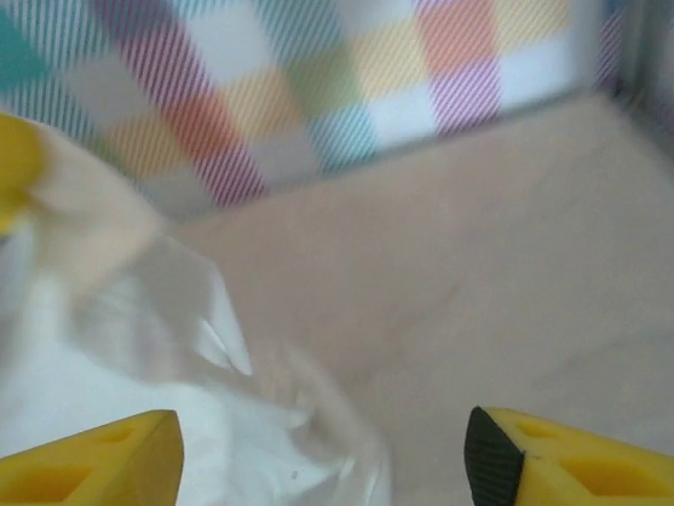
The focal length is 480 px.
1. Quick one: depth of the point at (485, 131) (centimeters)? Tell me briefly.
Close to 63.9 cm.
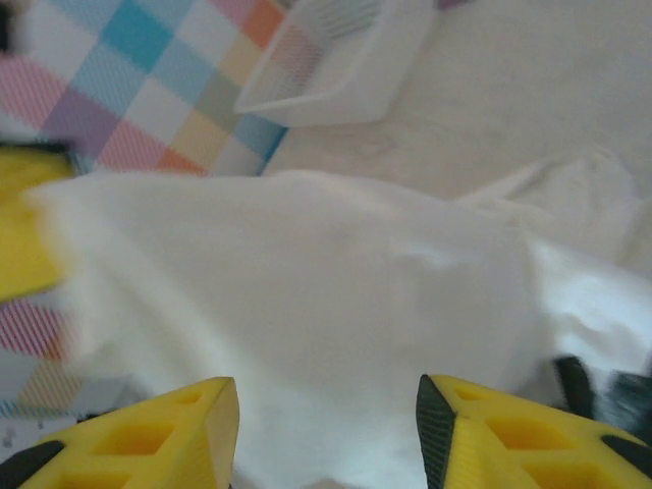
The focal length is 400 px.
2. Quick one: depth of the point at (433, 47) (centimeters)? Tell me briefly.
Close to 57.0 cm.
